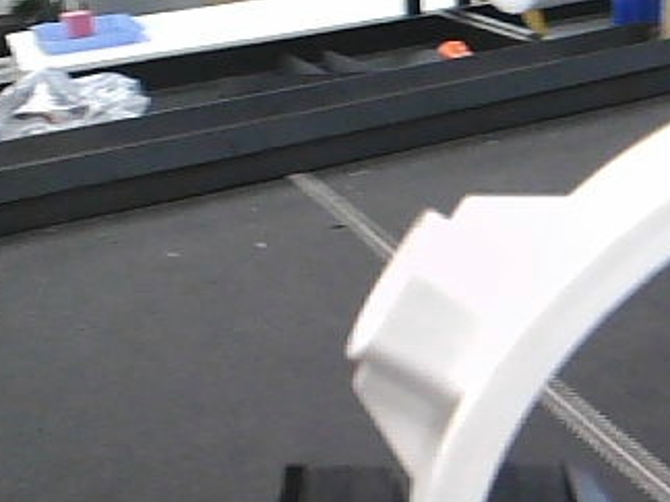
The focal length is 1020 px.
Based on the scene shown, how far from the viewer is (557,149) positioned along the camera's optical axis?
122.4cm

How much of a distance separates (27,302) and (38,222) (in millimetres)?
177

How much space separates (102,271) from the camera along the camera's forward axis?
1010 mm

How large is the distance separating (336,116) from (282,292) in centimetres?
34.3

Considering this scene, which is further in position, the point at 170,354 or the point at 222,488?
the point at 170,354

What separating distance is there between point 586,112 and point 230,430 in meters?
0.73

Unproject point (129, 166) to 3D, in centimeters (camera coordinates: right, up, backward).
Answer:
(-21.9, 9.1, -112.5)

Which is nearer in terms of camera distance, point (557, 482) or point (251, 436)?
point (557, 482)

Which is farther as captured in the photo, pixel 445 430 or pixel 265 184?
pixel 265 184

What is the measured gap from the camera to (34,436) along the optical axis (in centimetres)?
77.7

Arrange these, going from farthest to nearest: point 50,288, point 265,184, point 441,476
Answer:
1. point 265,184
2. point 50,288
3. point 441,476

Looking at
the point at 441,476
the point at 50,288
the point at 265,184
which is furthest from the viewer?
the point at 265,184

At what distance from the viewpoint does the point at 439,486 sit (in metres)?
0.10

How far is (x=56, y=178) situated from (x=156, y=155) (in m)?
0.10

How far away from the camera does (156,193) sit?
3.759ft

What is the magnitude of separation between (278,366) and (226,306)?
10.7 centimetres

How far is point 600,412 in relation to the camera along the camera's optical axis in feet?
2.46

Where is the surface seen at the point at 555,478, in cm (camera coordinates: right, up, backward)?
(2.3, -2.4, -10.4)

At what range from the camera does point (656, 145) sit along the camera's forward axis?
4.39 inches

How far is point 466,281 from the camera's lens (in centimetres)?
10.9

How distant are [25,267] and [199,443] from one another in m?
0.38

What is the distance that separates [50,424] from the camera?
0.79 metres

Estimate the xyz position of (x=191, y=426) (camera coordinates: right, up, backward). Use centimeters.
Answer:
(-10.5, -13.0, -76.4)
